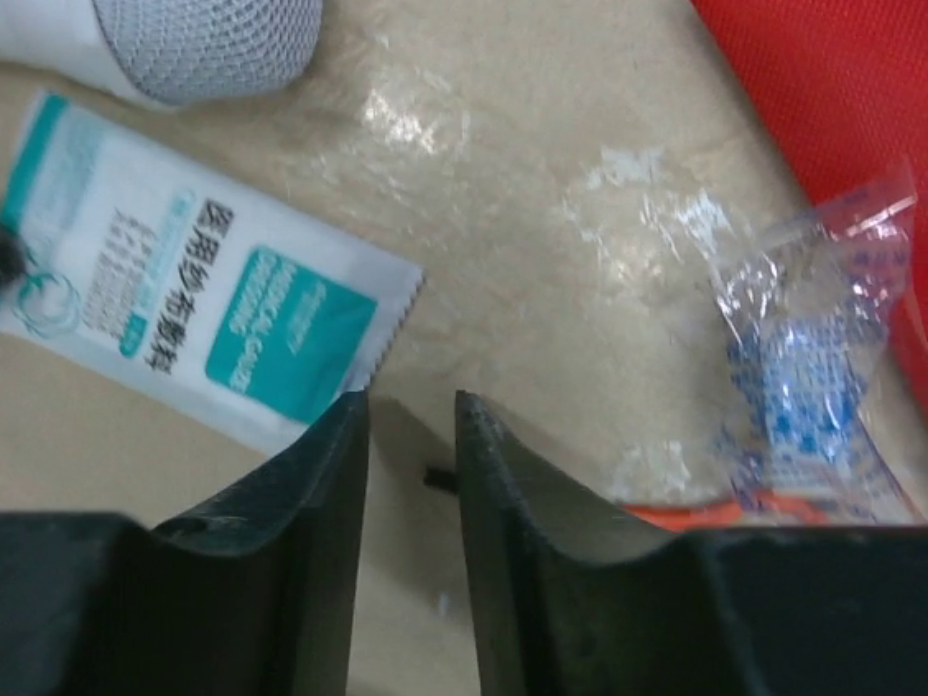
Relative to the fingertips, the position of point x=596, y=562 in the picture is lower.
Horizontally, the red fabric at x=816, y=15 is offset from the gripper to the right.
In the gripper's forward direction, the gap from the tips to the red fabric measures 4 cm.
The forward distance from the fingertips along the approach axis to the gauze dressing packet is 3 cm.
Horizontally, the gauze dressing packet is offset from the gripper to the left.
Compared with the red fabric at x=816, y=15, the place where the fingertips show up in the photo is lower.
